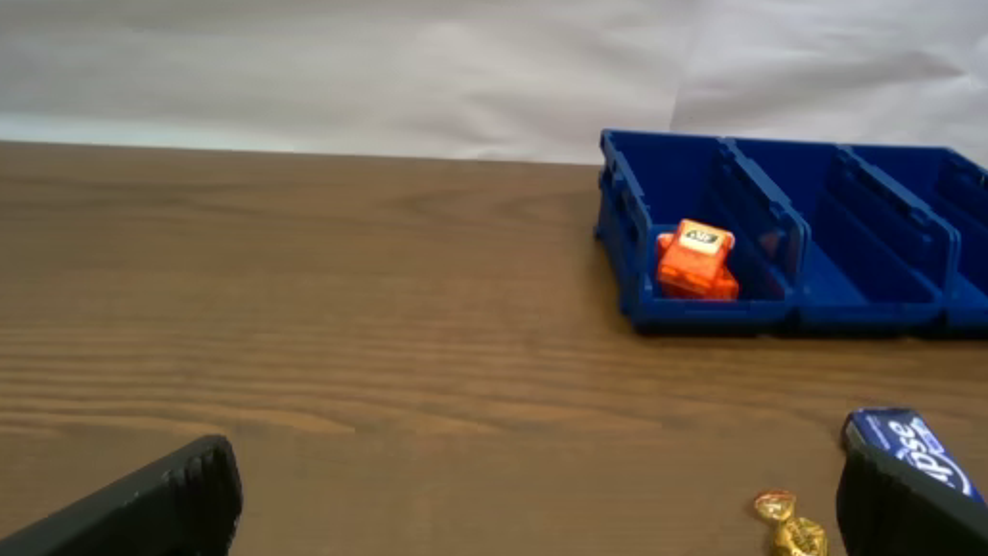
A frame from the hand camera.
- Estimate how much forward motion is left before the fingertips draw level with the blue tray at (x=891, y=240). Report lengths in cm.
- It's 33.5 centimetres.
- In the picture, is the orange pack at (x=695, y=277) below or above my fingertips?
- In the picture, the orange pack at (x=695, y=277) is above the fingertips.
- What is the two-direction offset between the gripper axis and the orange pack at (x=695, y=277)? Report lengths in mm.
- Move the gripper 89 millimetres right and 117 millimetres down.
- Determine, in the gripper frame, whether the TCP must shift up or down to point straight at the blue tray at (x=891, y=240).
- In the tool frame, the vertical direction toward the blue tray at (x=891, y=240) is down.
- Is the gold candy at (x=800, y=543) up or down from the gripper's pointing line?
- For pointing at the gold candy at (x=800, y=543), the required vertical shift in the end effector's frame is down.
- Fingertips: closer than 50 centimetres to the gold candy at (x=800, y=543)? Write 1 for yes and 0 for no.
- 1
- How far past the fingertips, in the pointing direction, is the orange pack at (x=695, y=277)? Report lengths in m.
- It's 0.280 metres.
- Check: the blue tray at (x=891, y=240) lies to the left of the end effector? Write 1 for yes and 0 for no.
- 0
